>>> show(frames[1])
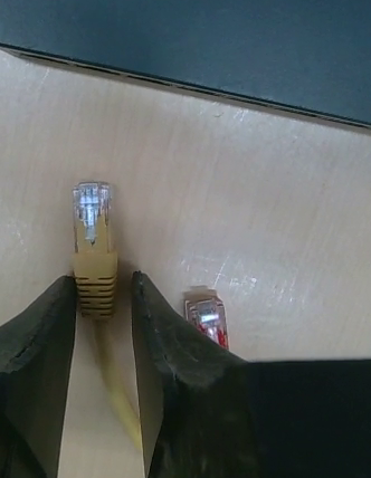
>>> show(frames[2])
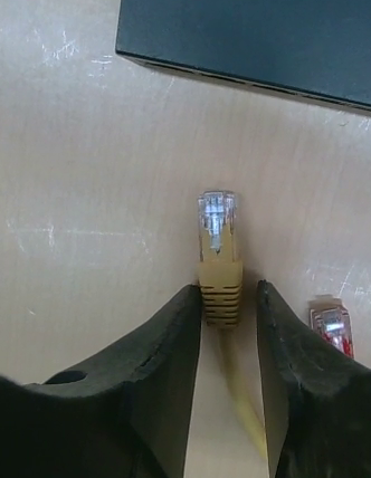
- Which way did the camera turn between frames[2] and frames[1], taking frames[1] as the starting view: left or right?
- left
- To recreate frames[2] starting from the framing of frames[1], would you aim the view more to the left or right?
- left
